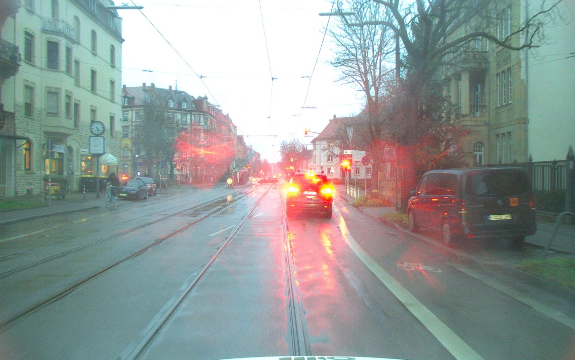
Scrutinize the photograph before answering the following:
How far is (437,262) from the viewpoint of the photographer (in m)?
9.73

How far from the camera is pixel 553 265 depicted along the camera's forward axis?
7935 mm

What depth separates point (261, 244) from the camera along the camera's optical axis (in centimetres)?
1118

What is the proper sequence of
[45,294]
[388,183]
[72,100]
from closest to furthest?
[45,294] → [72,100] → [388,183]

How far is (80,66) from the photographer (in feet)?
135

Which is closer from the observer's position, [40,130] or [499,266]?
[499,266]

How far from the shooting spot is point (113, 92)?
49.8 m

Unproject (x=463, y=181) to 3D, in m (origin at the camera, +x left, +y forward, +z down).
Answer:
(-3.99, 11.28, 0.09)

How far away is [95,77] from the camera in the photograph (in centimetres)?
4480

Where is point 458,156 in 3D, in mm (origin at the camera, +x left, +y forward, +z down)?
(-11526, 33481, -1342)

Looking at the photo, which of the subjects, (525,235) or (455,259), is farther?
(525,235)

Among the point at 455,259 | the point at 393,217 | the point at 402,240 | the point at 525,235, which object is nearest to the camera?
the point at 455,259

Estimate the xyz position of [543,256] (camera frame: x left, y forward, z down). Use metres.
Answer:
(-5.13, 9.86, 1.54)

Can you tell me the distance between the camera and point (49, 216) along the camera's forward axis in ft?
66.4

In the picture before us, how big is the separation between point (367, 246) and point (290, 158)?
50.8m

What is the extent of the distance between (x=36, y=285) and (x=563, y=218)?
8.75 meters

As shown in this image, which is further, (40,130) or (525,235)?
(40,130)

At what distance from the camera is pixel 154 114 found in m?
70.3

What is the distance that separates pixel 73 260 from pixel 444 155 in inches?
1088

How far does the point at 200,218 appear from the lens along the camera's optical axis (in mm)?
18244

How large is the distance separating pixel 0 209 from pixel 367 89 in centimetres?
1941

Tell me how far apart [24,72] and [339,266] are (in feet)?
102

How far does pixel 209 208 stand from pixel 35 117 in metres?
29.0
